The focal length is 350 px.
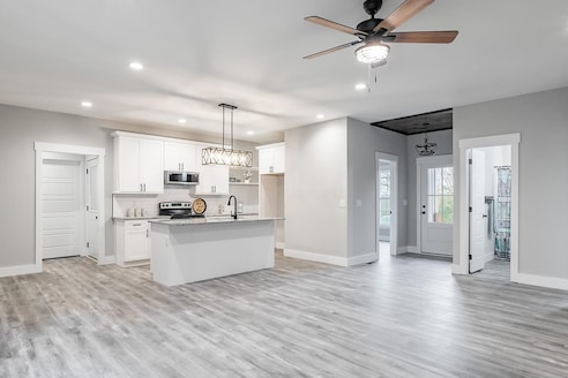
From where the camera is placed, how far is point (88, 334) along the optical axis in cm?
312

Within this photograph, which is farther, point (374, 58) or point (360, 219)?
point (360, 219)

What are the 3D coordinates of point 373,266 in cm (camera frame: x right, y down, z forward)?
(169, 149, 659)

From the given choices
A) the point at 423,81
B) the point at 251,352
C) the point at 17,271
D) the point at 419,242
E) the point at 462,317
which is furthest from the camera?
the point at 419,242

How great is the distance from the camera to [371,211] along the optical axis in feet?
23.9

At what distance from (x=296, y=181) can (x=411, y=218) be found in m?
3.14

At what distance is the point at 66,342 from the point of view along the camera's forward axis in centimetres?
292

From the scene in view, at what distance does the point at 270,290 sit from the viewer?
15.5 ft

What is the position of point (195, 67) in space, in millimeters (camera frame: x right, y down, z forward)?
(-1051, -1430, 4163)

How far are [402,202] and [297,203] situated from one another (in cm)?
273

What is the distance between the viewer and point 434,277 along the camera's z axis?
18.7 feet

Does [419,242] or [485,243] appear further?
[419,242]

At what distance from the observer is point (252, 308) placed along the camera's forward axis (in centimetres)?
395

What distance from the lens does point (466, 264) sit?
5928 mm

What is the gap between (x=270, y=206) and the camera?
8988 mm

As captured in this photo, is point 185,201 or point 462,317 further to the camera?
point 185,201

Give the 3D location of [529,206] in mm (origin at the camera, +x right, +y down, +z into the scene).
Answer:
(3613, 279, 5279)

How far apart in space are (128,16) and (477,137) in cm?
533

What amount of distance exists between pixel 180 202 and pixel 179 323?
4.55 metres

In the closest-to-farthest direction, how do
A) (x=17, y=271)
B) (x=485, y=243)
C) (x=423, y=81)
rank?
(x=423, y=81)
(x=17, y=271)
(x=485, y=243)

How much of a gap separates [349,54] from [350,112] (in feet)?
8.40

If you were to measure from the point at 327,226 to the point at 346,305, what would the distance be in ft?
9.55

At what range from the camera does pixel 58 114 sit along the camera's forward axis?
6190mm
